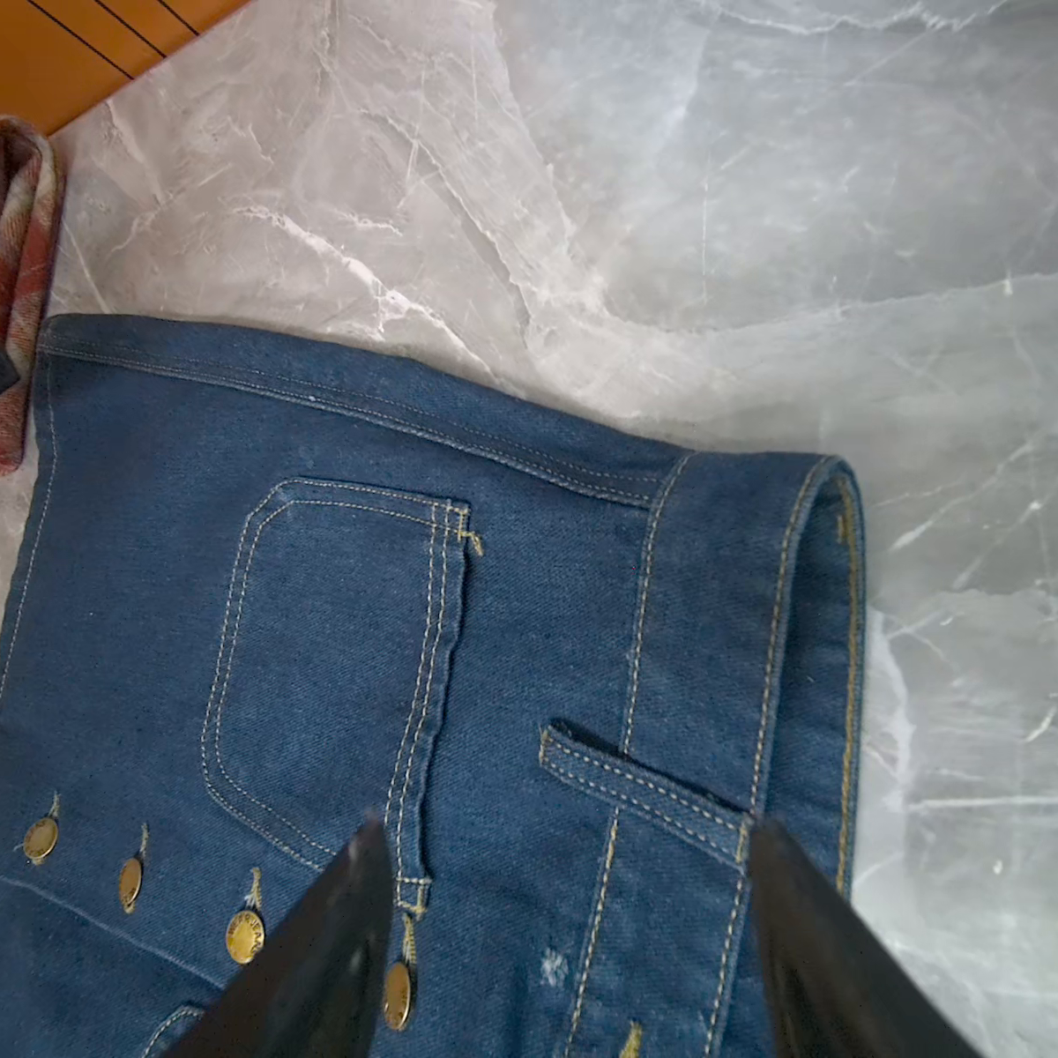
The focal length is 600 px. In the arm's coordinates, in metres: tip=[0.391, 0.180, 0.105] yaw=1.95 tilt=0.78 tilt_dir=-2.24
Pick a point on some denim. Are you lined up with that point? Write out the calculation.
Denim: pixel (434, 607)
Spot straight below the gripper: (690, 760)
Gap right in the picture ≈ -0.091 m
Gap up in the picture ≈ 0.041 m
Picture right, in the arm's axes = (cos(yaw), sin(yaw)) = (cos(1.95), sin(1.95)) = (-0.370, 0.929)
Picture up, in the arm's axes = (-sin(yaw), cos(yaw)) = (-0.929, -0.370)
Move = gap right × picture right + gap up × picture up = -0.091 × (-0.370, 0.929) + 0.041 × (-0.929, -0.370) = (-0.004, -0.100) m
Goal = tip + move = (0.391, 0.180) + (-0.004, -0.100) = (0.387, 0.080) m
Length of the move = √((-0.004)² + (-0.100)²) = 0.100 m
Lined up (within 0.02 m)? 0.100 ≥ 0.02, so no
